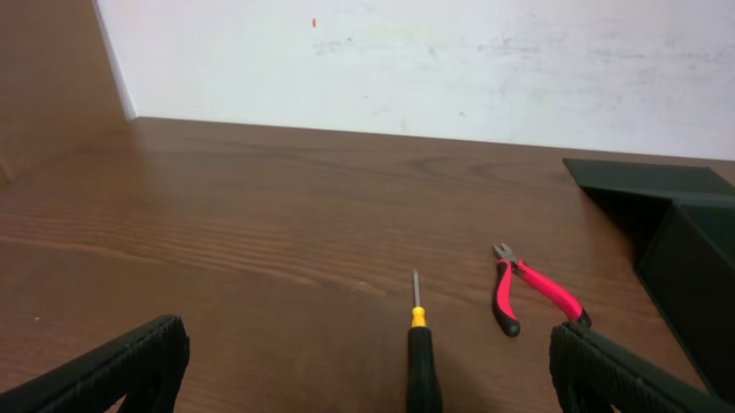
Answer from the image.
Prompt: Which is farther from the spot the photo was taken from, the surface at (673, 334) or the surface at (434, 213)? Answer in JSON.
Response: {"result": "surface at (434, 213)"}

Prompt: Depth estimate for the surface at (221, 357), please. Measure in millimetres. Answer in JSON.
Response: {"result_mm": 279}

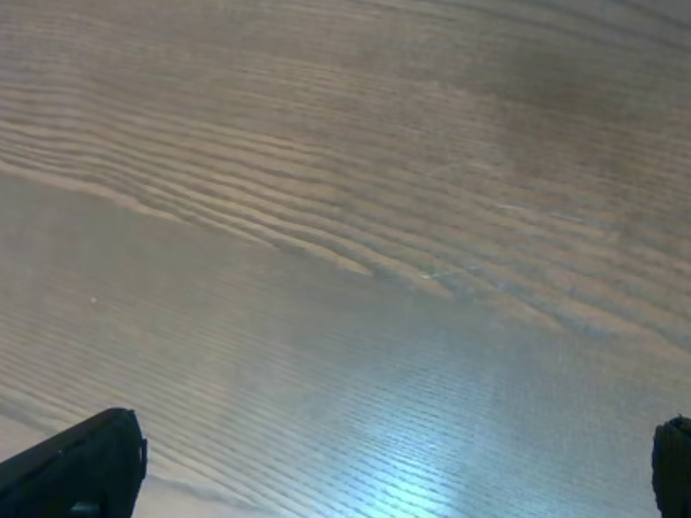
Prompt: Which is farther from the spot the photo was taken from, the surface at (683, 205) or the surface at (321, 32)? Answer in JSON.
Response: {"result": "surface at (321, 32)"}

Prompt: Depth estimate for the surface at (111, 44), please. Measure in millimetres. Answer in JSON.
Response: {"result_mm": 459}

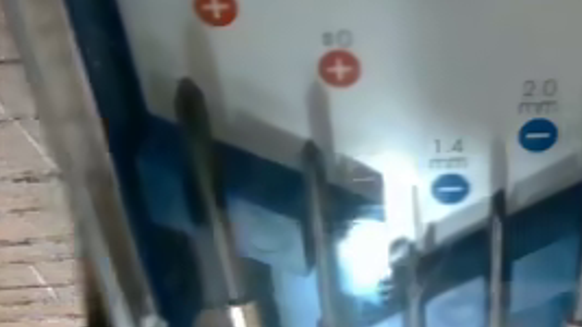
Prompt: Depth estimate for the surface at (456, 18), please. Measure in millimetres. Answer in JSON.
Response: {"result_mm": 61}

